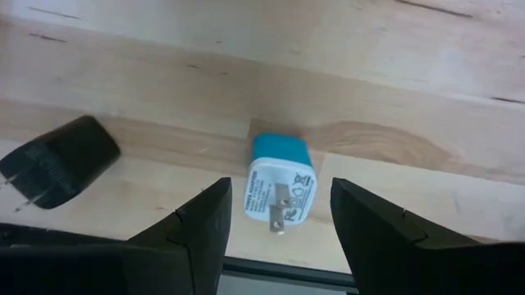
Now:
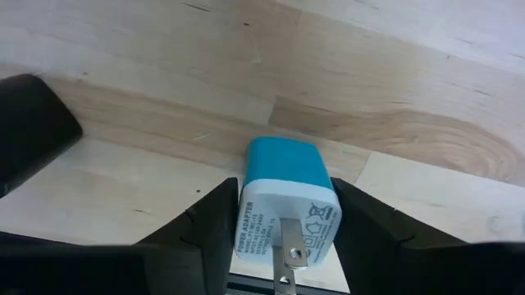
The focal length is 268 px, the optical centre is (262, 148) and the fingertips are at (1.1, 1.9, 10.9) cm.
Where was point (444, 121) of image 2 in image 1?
[374, 127]
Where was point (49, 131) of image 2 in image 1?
[101, 152]
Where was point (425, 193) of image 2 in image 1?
[372, 182]
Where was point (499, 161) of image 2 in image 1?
[423, 153]
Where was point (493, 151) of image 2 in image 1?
[416, 146]
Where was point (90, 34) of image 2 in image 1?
[124, 87]
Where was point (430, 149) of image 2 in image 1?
[368, 148]
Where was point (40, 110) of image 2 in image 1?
[93, 138]
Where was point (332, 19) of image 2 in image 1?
[282, 65]
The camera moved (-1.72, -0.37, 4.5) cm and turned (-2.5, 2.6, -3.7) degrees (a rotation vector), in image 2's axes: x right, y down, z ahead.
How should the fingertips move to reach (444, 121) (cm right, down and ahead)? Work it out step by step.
Same point in image 1: (374, 127)
Lens distortion: small
With the camera's turn undone = (374, 127) rotated by (2.5, -2.6, 3.7) degrees = (362, 122)
Disparity in x = 362 − 444 = -82 px
Pixels from centre = 362 − 262 = 100 px
Depth = (focal length × move right − pixels from centre × move ahead) / disparity = (268 × (-1.72) − 100 × 4.5) / (-82) = (-460.96 − 450) / (-82) = -910.96 / (-82) = 11.1 cm
Right of the camera = (x − centre x) × depth / focal length = (444 − 262) × 11.1 / 268 = 7.5 cm
Down from the camera = (y − centre y) × depth / focal length = (121 − 148) × 11.1 / 268 = -1.1 cm
From the fingertips = (right, down, depth) − fingertips = (7.5, -1.1, 11.1) − (1.1, 1.9, 10.9) = (6.4, -3.0, 0.2) cm
Is that point where the fingertips would close? no
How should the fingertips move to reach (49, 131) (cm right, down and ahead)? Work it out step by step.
Same point in image 1: (101, 152)
Lens distortion: small
With the camera's turn undone = (101, 152) rotated by (2.5, -2.6, 3.7) degrees = (84, 129)
Disparity in x = 84 − 49 = 35 px
Pixels from centre = 84 − 262 = -178 px
Depth = (focal length × move right − pixels from centre × move ahead) / disparity = (268 × (-1.72) − (-178) × 4.5) / 35 = (-460.96 − (-801)) / 35 = 340.04 / 35 = 9.7 cm
Right of the camera = (x − centre x) × depth / focal length = (49 − 262) × 9.7 / 268 = -7.7 cm
Down from the camera = (y − centre y) × depth / focal length = (131 − 148) × 9.7 / 268 = -0.6 cm
From the fingertips = (right, down, depth) − fingertips = (-7.7, -0.6, 9.7) − (1.1, 1.9, 10.9) = (-8.8, -2.5, -1.2) cm
Is that point where the fingertips would close? no
